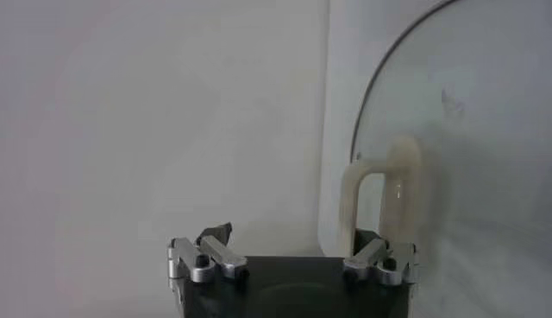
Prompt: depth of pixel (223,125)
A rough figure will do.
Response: 44 cm.

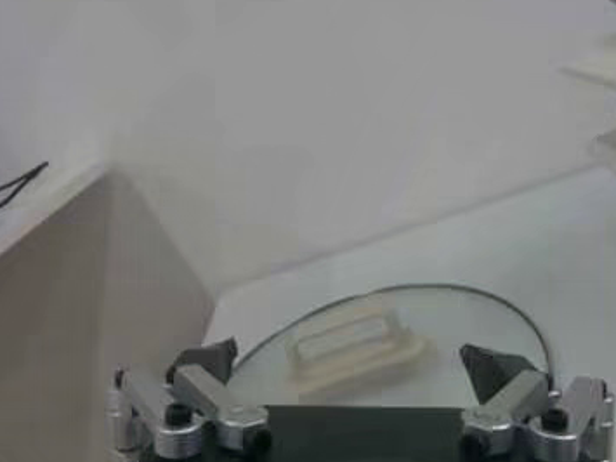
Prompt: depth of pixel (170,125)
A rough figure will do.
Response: 66 cm.

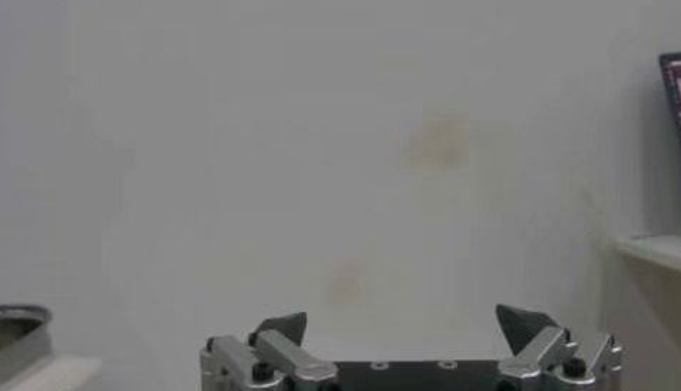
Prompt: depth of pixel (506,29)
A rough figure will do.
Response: 66 cm.

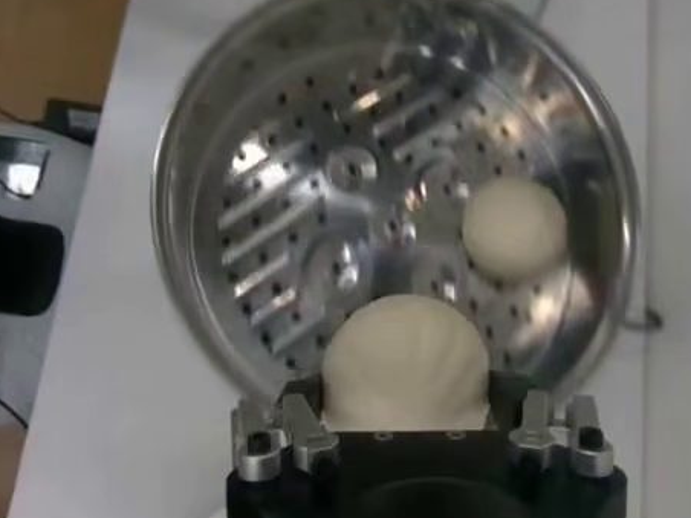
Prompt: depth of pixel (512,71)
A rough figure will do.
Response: 35 cm.

